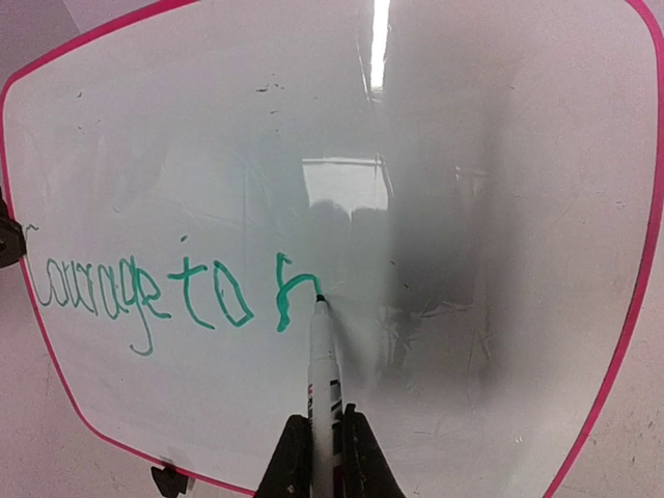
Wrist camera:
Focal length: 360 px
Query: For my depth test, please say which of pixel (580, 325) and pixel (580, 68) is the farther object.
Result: Pixel (580, 325)
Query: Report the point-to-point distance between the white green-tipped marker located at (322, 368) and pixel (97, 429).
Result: Approx. 0.25 meters
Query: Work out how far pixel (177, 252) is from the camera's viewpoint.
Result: Approx. 0.15 meters
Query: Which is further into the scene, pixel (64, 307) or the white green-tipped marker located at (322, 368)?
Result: Pixel (64, 307)
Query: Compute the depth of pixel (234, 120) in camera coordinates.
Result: Approx. 0.12 meters
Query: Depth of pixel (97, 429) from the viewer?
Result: Approx. 0.23 meters
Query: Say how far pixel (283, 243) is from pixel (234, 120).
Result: Approx. 0.05 meters
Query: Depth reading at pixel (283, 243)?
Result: Approx. 0.13 meters
